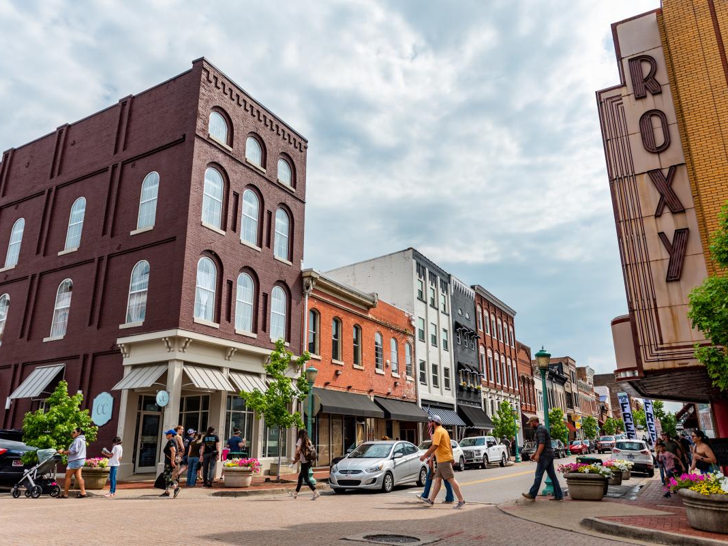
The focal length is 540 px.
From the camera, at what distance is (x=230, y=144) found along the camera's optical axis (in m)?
23.6

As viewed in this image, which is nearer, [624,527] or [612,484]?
[624,527]

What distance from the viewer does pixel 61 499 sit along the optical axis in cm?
1355

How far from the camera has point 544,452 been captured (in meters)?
12.0

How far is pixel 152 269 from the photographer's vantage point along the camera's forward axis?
68.1 ft

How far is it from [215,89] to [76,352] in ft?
39.2

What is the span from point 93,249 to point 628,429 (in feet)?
122

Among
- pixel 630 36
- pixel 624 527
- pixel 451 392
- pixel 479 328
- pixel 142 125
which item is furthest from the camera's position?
pixel 479 328

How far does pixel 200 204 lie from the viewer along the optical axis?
2129cm

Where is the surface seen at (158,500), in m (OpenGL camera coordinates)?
(-4.96, -5.51, -13.31)

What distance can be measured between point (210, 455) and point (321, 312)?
1114cm

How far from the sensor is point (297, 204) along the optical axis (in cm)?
2713

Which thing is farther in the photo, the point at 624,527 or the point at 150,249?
the point at 150,249

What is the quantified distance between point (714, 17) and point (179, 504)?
18.1 metres

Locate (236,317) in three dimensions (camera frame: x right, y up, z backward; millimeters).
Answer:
(-5145, -1798, -22214)

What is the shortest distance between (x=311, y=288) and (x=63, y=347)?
10547mm

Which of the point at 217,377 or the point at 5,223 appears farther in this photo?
the point at 5,223

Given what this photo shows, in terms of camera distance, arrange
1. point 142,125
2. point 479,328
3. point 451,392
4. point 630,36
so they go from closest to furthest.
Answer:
point 630,36 → point 142,125 → point 451,392 → point 479,328

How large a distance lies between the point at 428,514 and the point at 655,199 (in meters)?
9.92

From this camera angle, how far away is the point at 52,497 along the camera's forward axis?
14.0 meters

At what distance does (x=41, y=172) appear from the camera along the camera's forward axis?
26.6 m

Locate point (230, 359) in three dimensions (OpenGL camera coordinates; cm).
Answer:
(-516, -334, -2115)

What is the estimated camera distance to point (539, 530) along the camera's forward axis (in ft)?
28.2
